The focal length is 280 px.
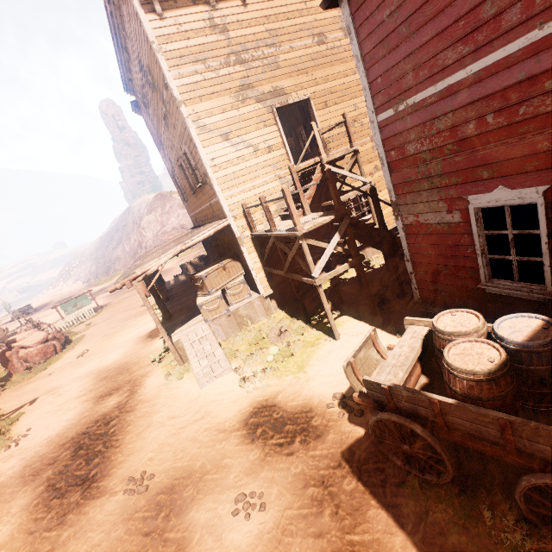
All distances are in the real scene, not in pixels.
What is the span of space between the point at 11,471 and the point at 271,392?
8.20m

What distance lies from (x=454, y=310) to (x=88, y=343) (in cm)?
2058

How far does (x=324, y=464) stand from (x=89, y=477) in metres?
5.89

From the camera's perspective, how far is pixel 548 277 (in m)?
3.90

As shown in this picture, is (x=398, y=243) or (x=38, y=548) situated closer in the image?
(x=38, y=548)

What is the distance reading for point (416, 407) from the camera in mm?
3627

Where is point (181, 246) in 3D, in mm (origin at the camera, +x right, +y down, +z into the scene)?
(-3336, -1051, 9750)

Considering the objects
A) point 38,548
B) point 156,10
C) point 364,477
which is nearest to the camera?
point 364,477

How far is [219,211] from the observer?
1084cm

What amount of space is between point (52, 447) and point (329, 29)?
57.1 feet

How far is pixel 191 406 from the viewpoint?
7.73 metres

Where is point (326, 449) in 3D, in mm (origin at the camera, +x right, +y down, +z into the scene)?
(919, 3166, 5027)

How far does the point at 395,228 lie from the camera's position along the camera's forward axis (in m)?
13.4

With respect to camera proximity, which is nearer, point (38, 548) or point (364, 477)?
point (364, 477)

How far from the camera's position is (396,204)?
223 inches

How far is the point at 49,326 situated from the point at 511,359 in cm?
3137

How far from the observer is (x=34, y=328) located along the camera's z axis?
22281mm

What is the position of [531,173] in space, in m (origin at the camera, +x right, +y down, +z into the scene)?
(3.32, -1.33, 3.59)

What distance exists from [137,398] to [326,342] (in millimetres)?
6554

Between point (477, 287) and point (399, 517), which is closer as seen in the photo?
point (399, 517)

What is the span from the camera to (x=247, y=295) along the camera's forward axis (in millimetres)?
11234

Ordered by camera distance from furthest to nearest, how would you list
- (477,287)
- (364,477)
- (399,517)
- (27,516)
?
(27,516)
(477,287)
(364,477)
(399,517)

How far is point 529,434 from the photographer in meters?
2.73
